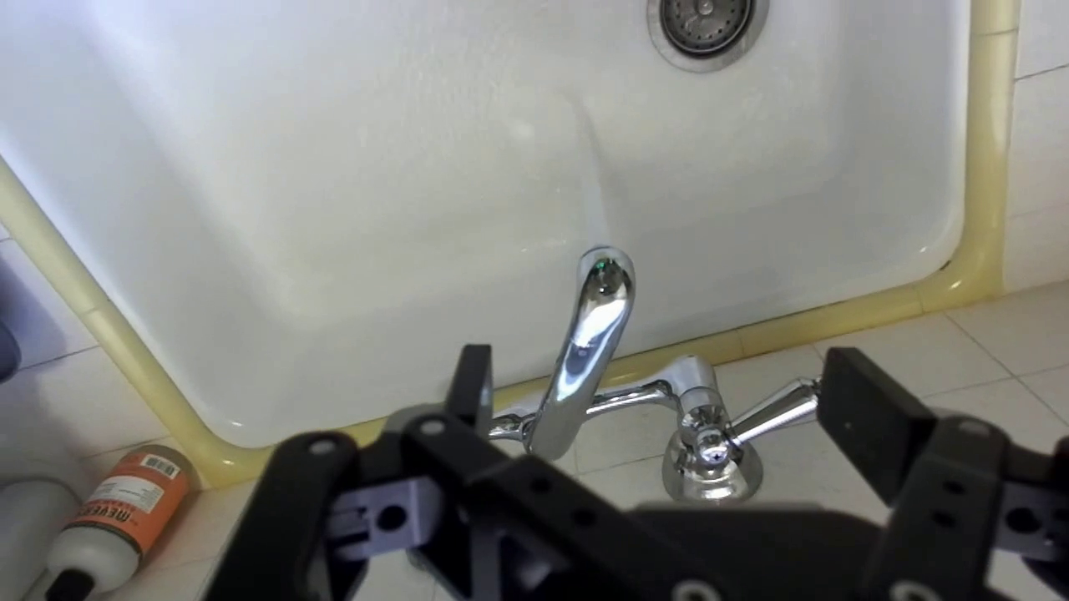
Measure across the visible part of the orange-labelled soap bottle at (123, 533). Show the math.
Physical size ≈ 7.1 cm
Edge pixels: (82, 503), (148, 552)
Apparent size = √((148 − 82)² + (552 − 503)²) = 82 px
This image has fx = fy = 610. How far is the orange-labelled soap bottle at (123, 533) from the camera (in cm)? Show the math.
Depth = focal length × physical size ÷ apparent size = 610 × 7.1 ÷ 82 = 52.8 cm
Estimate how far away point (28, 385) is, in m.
0.58
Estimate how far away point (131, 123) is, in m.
0.60
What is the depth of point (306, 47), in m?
0.59
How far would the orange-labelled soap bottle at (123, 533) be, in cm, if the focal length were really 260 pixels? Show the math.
Depth = focal length × physical size ÷ apparent size = 260 × 7.1 ÷ 82 = 22.5 cm
